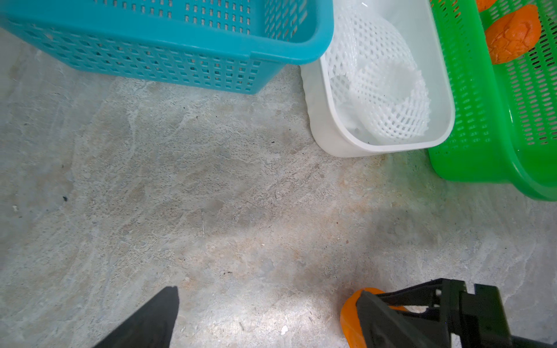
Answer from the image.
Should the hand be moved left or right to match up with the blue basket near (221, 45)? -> left
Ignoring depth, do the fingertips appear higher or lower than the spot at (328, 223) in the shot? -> lower
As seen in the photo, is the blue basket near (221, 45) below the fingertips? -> no
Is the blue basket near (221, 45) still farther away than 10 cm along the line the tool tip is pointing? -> no
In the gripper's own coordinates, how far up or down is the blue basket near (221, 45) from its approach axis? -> up: 10.5 cm
